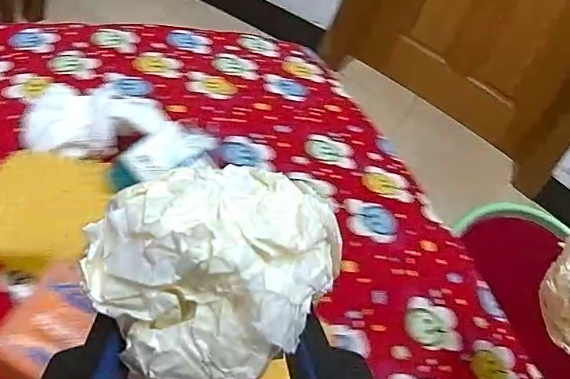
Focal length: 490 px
- How wide should I open the fingers to get around the tissue at (208, 267) in mm? Answer in JSON.
- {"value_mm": 55}
- From where this photo was taken, how far away is the tissue at (208, 267) in mm? Answer in JSON.
- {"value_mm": 97}
